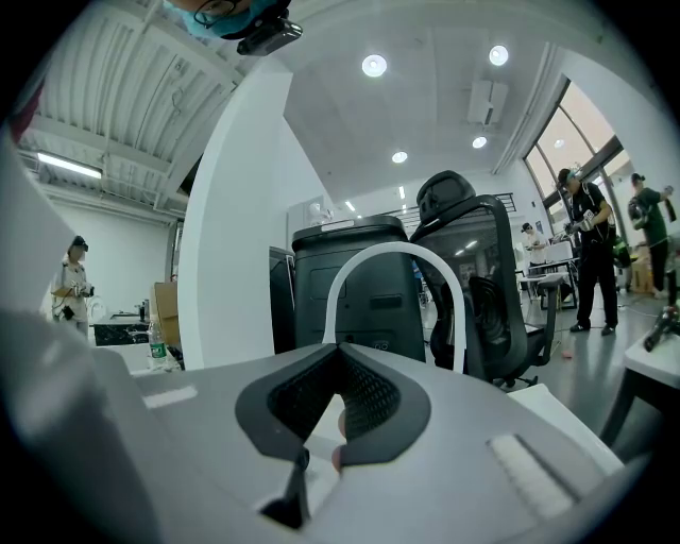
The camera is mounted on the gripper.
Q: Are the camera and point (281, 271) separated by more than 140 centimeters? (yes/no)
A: No
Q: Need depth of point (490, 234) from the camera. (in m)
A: 0.414
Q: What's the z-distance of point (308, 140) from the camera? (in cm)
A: 412.9
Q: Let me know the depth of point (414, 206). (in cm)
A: 556.9
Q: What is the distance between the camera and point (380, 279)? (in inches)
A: 23.3
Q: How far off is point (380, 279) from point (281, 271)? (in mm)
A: 652
